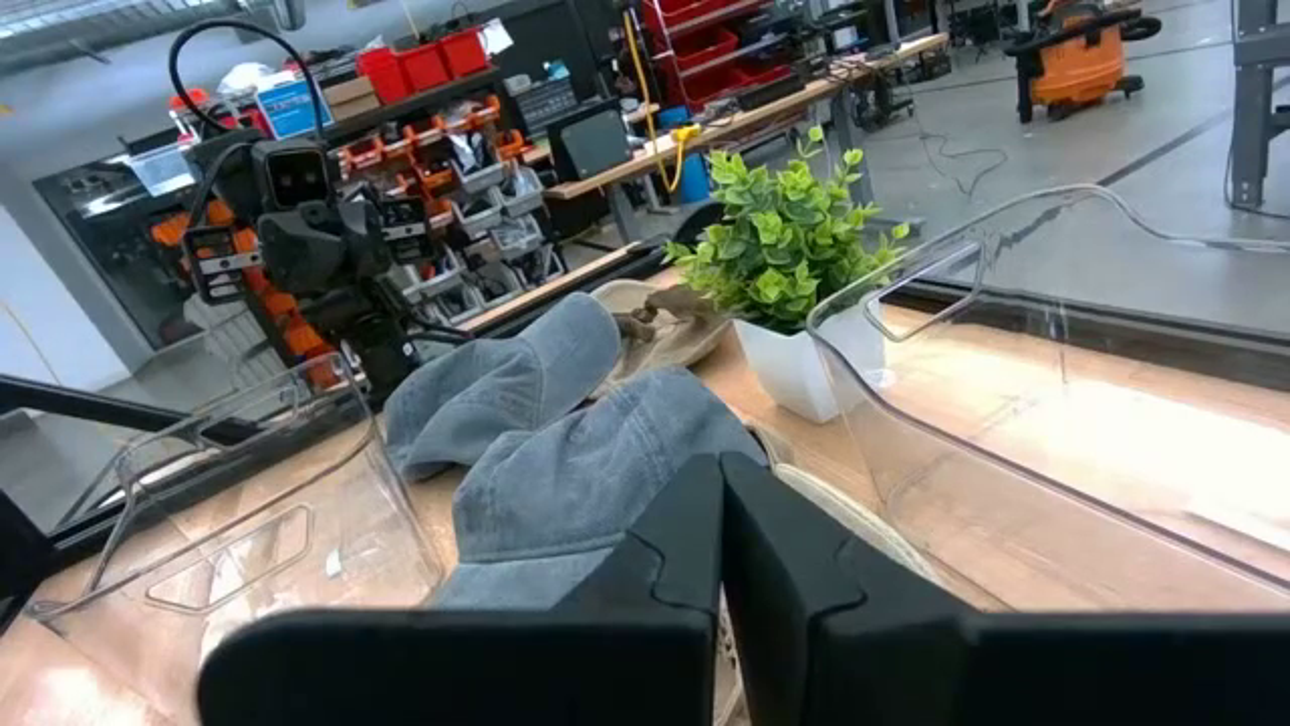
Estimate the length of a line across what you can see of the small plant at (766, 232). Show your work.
Actual span ≈ 11.6 cm
Endpoints: (692, 287), (858, 165)
Apparent span = √((858 - 692)² + (287 - 165)²) = 206 px
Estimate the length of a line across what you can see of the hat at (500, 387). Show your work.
Actual span ≈ 22.4 cm
Endpoints: (387, 444), (616, 330)
Apparent span = √((616 - 387)² + (444 - 330)²) = 256 px
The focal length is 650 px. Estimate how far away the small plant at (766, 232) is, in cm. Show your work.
Distance = focal length × actual span / apparent span = 650 × 11.6 / 206 = 36.6 cm
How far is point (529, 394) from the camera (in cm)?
48.5
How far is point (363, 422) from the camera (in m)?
0.693
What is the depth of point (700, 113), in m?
2.905
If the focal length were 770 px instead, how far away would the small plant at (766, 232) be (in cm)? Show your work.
Distance = focal length × actual span / apparent span = 770 × 11.6 / 206 = 43.4 cm
